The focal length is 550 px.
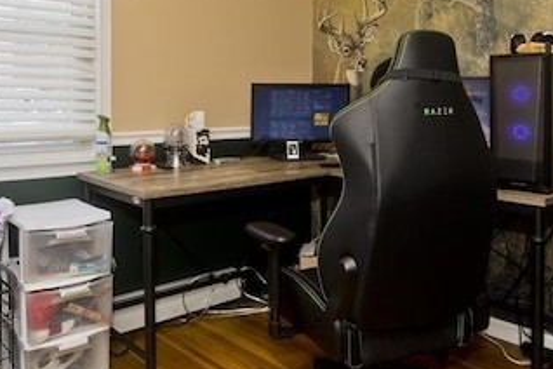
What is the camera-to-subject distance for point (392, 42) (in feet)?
10.4

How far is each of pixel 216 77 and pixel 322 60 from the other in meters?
0.82

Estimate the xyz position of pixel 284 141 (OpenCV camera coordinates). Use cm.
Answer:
(4, -24, 306)

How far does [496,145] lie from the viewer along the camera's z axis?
218cm

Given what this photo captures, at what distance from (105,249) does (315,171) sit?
1035 mm

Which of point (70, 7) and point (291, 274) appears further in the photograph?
point (70, 7)

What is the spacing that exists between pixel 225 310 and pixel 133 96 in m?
1.29

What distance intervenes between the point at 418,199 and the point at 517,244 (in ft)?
4.79

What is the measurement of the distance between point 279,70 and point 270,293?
1854mm

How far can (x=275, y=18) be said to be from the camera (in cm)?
339

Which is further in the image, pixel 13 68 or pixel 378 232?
pixel 13 68

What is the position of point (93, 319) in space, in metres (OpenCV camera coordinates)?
(-0.74, 0.53, 2.21)

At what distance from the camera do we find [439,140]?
62.8 inches

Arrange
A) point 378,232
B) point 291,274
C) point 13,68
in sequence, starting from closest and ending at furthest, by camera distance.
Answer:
point 378,232, point 291,274, point 13,68

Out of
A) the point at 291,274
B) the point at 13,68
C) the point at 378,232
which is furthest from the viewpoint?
the point at 13,68

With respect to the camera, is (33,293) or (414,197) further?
(33,293)

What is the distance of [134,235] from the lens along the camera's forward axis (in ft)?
9.28

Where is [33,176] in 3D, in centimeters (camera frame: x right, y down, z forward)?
(-110, -4, 244)

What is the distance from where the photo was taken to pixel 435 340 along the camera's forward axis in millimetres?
1778

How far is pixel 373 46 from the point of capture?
3271 millimetres

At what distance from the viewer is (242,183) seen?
2326 mm

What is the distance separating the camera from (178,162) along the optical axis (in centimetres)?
273

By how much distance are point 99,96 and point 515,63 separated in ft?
6.02
